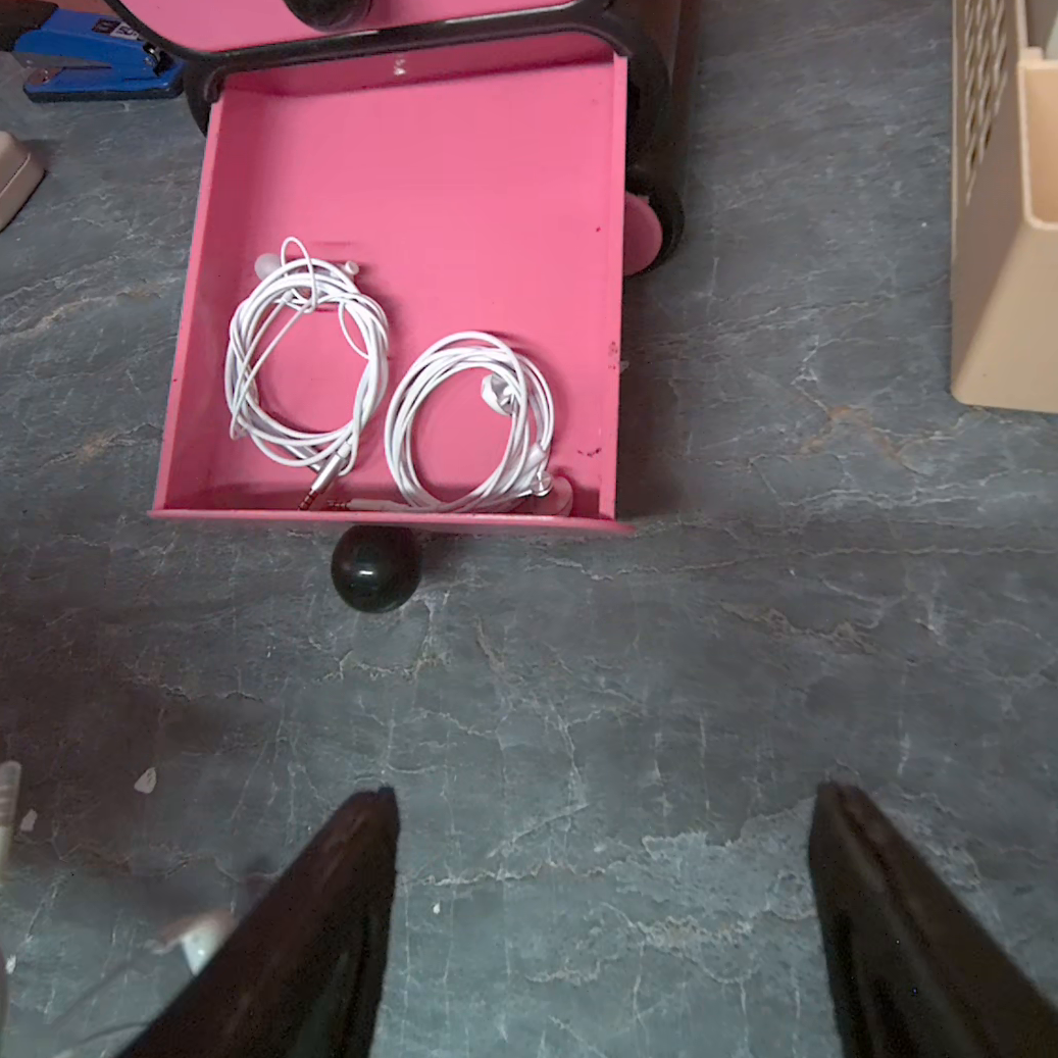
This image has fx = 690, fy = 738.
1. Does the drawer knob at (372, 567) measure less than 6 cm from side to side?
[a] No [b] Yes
b
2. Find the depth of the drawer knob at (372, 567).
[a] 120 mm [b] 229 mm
b
